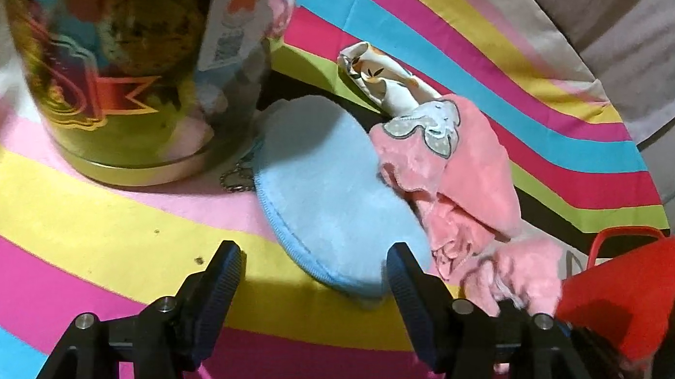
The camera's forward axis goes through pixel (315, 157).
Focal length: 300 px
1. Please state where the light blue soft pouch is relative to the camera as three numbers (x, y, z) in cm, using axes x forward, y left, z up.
14.4, -1.0, -2.6
